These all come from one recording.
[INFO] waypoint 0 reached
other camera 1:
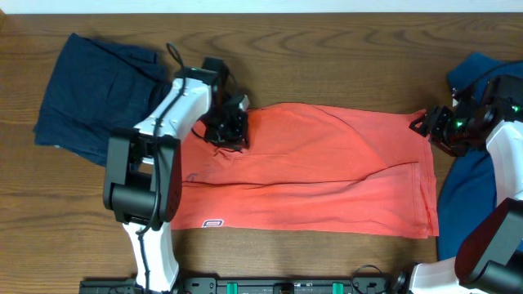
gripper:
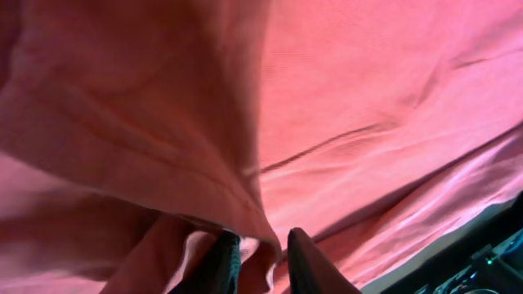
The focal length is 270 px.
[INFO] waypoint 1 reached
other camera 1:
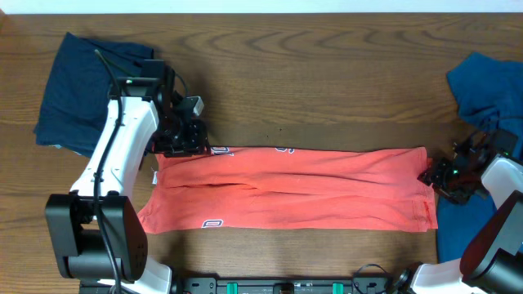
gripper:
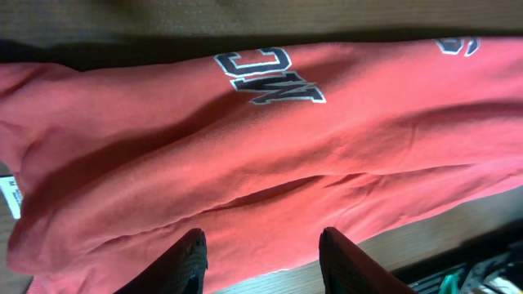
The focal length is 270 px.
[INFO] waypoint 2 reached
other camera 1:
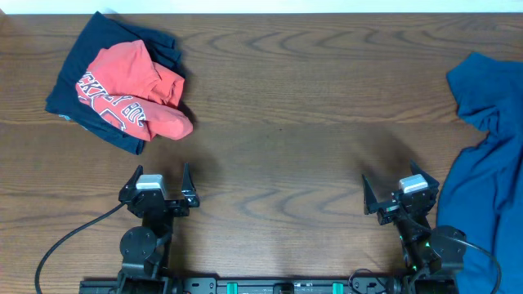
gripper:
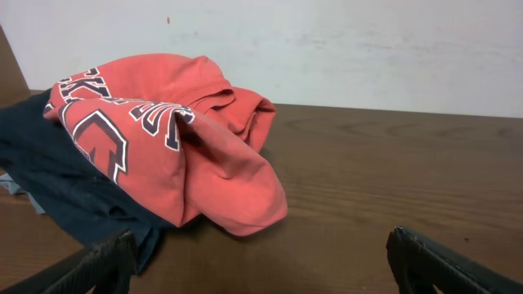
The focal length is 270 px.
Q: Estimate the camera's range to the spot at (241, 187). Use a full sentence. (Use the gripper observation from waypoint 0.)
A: The estimated depth of the spot at (241, 187) from the camera is 11.9 centimeters.
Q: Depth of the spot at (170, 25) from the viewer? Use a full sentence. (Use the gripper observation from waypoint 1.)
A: The distance from the camera to the spot at (170, 25) is 15.1 centimeters.
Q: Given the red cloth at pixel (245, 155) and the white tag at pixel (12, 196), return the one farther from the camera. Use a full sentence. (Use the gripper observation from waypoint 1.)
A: Looking at the red cloth at pixel (245, 155) and the white tag at pixel (12, 196), the one further back is the white tag.
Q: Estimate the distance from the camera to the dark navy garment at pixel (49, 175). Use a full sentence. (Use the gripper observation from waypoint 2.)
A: The dark navy garment at pixel (49, 175) has a depth from the camera of 26.7 centimeters.
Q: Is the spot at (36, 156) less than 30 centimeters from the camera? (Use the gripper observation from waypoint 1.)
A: Yes.
